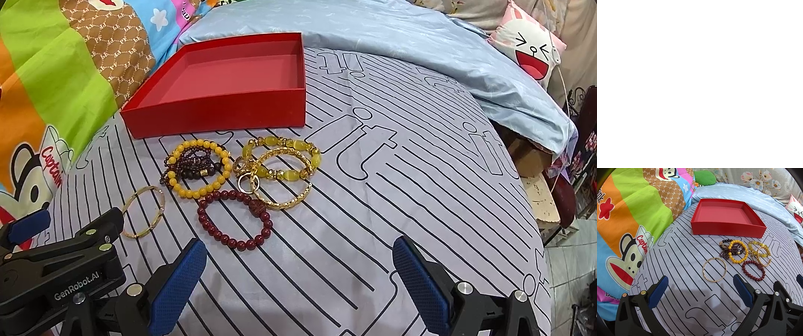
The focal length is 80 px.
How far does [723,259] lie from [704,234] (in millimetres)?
99

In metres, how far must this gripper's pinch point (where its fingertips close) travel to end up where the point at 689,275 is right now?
0.056

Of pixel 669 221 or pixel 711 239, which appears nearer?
pixel 711 239

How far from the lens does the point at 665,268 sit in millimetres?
193

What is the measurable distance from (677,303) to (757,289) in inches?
6.00

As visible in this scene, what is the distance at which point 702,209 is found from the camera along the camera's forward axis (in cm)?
36.3

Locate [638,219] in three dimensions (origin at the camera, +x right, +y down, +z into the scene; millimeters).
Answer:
(-225, -121, 207)

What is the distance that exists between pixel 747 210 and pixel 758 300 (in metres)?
0.396

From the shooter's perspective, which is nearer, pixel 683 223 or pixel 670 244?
pixel 670 244

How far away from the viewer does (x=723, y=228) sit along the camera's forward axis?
22.0 centimetres

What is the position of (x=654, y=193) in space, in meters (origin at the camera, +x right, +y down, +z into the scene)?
(-0.186, -0.236, 0.216)

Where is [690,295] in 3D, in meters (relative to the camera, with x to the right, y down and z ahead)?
(-0.019, 0.092, 0.149)

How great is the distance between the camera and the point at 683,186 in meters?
0.335

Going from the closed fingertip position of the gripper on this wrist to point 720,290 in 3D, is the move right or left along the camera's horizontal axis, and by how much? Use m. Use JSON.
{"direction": "right", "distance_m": 0.044}

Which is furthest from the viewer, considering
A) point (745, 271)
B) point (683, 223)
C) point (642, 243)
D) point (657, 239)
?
point (683, 223)

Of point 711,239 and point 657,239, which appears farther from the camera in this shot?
point 657,239

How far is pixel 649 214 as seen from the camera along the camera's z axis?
0.239m

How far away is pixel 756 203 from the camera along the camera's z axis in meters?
0.360

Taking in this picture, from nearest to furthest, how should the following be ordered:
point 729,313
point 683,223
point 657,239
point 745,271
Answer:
1. point 729,313
2. point 745,271
3. point 657,239
4. point 683,223

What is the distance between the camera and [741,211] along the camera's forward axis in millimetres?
336

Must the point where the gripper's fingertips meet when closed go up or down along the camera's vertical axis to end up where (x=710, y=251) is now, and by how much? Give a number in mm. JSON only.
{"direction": "up", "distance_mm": 36}

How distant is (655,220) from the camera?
0.260 meters

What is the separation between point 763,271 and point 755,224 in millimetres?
192

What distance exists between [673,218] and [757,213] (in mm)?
449

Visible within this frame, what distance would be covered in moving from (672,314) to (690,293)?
2.62 inches

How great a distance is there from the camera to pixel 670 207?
29.5 centimetres

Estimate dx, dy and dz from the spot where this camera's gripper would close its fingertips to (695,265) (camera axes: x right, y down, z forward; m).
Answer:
(-0.010, -0.002, 0.060)
